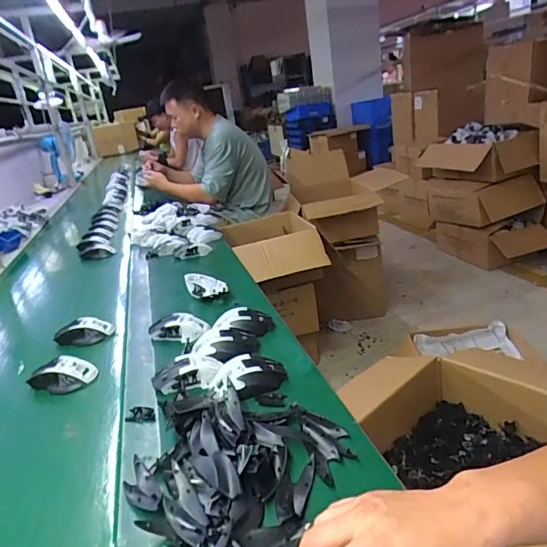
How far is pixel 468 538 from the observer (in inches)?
13.52

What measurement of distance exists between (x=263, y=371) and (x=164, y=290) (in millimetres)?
488

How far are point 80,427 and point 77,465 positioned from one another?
7.3 centimetres

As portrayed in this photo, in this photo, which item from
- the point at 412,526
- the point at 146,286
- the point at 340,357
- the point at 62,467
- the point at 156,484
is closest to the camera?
the point at 412,526

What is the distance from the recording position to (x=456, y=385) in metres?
1.16

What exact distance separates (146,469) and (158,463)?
0.79 inches

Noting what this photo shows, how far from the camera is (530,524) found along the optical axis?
352 millimetres

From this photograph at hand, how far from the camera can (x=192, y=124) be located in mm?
2007

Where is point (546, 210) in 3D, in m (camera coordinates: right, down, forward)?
(1.290, -0.296, 2.139)

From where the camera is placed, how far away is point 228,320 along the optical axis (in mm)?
839

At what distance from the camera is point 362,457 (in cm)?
52.9

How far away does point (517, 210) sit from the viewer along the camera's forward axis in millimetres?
2193

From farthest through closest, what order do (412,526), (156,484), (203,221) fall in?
1. (203,221)
2. (156,484)
3. (412,526)

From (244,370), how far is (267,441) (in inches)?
5.59

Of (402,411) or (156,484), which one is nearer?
(156,484)

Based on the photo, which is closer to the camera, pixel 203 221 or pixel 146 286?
pixel 146 286

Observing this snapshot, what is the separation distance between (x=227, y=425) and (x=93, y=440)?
0.19m

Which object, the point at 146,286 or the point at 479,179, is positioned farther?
the point at 479,179

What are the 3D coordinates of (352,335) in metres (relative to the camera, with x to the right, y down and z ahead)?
(0.364, 0.288, 2.099)

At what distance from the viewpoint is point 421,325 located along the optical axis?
2.10 m

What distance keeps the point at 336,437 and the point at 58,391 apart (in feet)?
1.50

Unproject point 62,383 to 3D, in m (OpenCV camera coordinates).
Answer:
(-0.340, 0.178, 0.732)

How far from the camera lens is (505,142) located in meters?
1.97
